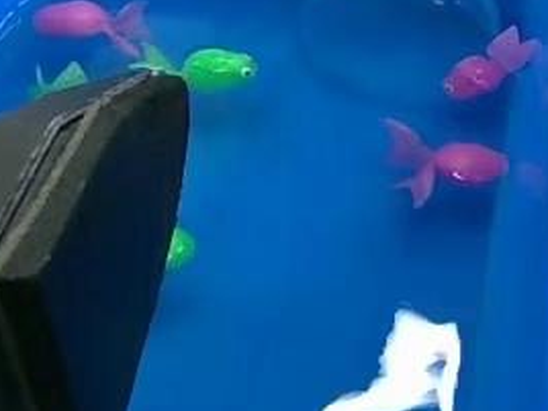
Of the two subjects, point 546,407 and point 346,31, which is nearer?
point 546,407

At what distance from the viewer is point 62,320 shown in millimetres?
65

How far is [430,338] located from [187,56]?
0.445 ft

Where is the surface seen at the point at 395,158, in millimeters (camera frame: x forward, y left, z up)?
(247, -37, 15)

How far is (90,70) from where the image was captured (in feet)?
0.902

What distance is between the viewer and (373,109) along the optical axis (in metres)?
0.264

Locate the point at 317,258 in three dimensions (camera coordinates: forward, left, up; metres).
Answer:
(0.220, -0.012, -0.014)

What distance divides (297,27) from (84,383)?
24.3 centimetres

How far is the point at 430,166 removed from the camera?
0.795 feet

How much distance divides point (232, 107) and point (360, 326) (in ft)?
0.305

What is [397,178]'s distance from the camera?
9.43 inches

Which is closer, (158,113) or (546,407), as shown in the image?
(158,113)

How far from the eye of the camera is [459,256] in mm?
219

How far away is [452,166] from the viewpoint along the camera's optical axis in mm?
238

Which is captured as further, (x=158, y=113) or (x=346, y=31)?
(x=346, y=31)

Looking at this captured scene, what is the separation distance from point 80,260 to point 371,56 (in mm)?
231

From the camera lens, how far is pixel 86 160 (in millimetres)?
71
